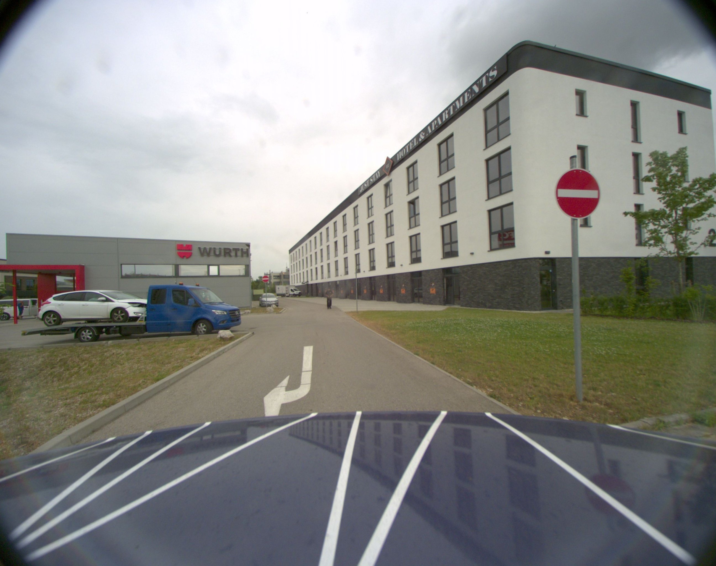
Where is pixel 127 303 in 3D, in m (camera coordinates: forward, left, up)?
(10.57, 9.74, -0.76)

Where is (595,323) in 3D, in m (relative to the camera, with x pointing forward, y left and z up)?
(9.33, -8.75, -1.39)

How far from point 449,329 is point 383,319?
4775mm

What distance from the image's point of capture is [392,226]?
84.0ft

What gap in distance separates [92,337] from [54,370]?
2.61 metres

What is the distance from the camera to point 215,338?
32.9 feet

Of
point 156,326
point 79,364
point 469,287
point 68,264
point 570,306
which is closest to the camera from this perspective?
point 79,364

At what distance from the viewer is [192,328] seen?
1046 cm

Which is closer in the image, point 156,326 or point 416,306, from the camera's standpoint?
point 156,326

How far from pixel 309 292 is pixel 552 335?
2048 inches

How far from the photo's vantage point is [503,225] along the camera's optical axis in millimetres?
14794

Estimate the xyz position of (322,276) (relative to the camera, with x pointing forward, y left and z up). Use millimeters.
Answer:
(49124, 7173, 1760)

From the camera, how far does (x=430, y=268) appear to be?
67.0 ft

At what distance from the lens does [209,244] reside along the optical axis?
2393cm

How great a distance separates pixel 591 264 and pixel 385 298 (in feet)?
54.7

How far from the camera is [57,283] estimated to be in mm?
22809

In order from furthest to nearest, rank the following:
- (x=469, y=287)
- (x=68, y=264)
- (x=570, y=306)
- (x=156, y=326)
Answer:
(x=68, y=264) > (x=469, y=287) > (x=570, y=306) > (x=156, y=326)

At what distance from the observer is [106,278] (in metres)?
20.8

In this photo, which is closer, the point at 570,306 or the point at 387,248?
the point at 570,306

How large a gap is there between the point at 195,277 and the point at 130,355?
56.4ft

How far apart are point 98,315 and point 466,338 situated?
46.5ft

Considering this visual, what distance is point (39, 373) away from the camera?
7.83 m
